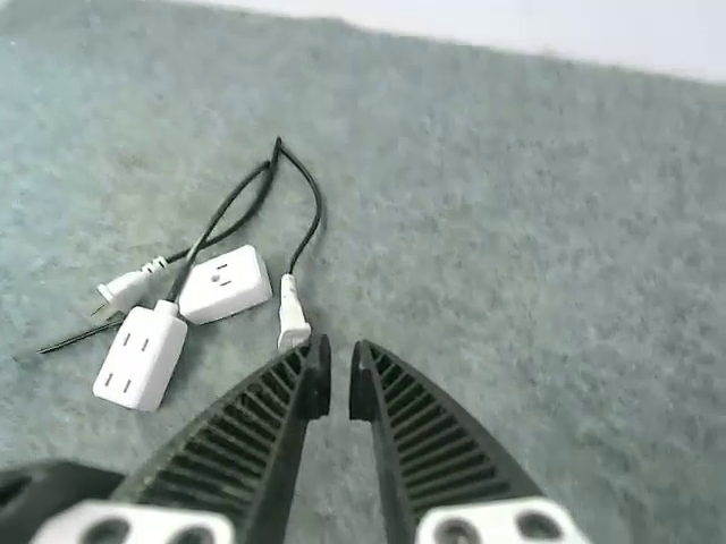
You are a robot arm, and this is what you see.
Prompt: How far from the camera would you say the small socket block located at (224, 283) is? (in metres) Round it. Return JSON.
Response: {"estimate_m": 0.29}

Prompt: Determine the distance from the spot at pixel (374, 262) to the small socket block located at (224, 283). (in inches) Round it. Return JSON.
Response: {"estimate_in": 3}

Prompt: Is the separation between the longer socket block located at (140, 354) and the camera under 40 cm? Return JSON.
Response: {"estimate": true}

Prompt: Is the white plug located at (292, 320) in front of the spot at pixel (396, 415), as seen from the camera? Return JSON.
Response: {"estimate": false}

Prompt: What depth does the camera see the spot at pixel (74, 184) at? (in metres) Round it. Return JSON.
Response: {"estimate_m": 0.40}

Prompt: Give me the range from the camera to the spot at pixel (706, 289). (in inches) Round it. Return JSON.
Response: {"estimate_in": 11}

